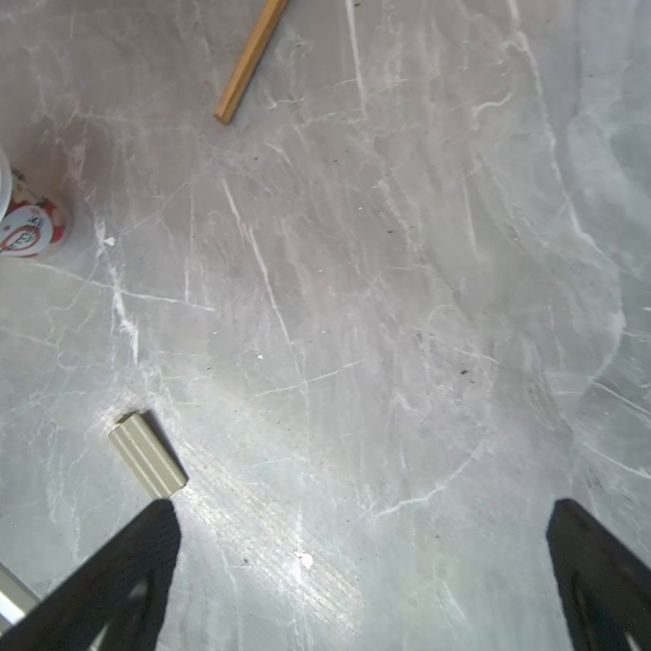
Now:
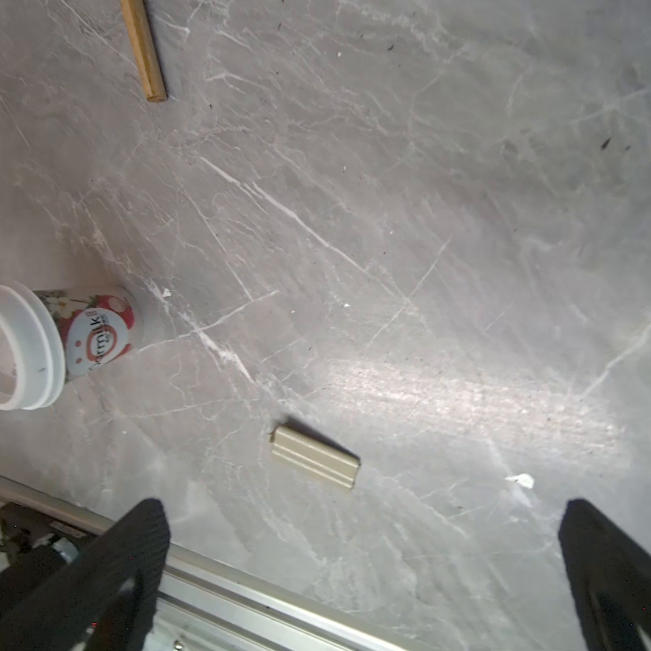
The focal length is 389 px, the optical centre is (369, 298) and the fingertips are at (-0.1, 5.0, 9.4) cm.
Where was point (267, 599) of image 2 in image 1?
out of view
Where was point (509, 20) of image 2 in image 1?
[454, 273]
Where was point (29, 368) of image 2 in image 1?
out of view
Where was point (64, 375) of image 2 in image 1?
out of view
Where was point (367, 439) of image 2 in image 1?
[206, 466]
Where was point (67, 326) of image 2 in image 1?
[11, 209]
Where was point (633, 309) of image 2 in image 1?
[431, 475]
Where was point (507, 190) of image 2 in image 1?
[404, 359]
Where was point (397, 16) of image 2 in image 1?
[403, 220]
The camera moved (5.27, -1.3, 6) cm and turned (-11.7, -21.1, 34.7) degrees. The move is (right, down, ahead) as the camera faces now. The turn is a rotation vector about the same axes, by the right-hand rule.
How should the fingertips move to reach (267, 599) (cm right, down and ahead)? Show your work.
Same point in image 1: out of view, so can't triangulate
Depth by eye ≈ 29.3 cm
Right of the camera ≈ -7.7 cm
Down from the camera ≈ 21.3 cm
From the fingertips = (right, down, depth) - fingertips = (-7.7, 21.3, 29.3) - (-0.1, 5.0, 9.4) = (-7.6, 16.3, 19.9) cm
Is that point where the fingertips would close? no
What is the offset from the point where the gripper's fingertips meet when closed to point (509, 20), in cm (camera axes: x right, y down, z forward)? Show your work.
Same point in image 1: (454, 273)
Lens distortion: small, but non-square pixels can throw off triangulation
Depth by eye ≈ 17.0 cm
Right of the camera ≈ 6.2 cm
Down from the camera ≈ -11.4 cm
From the fingertips = (right, down, depth) - fingertips = (6.2, -11.4, 17.0) - (-0.1, 5.0, 9.4) = (6.3, -16.4, 7.6) cm
Is that point where the fingertips would close? no
